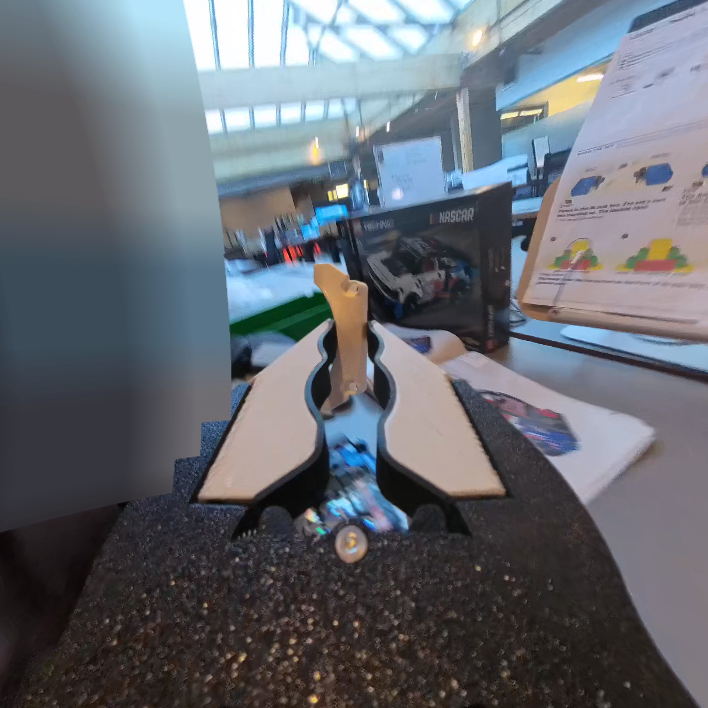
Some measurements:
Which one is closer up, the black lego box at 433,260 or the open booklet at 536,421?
It looks like the open booklet is nearer.
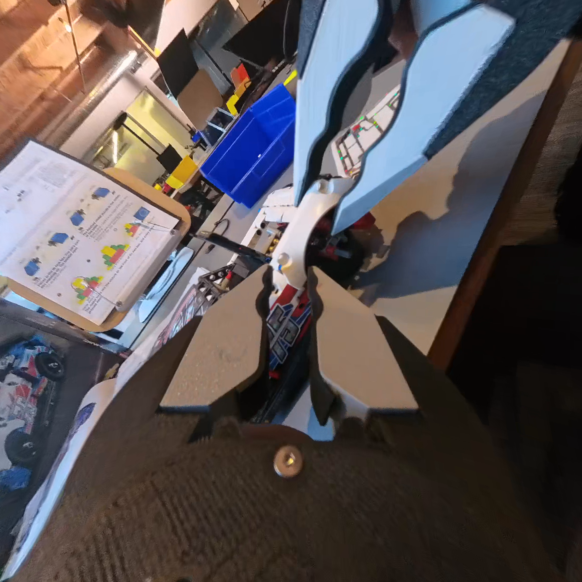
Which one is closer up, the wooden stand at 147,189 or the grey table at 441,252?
It looks like the grey table is nearer.
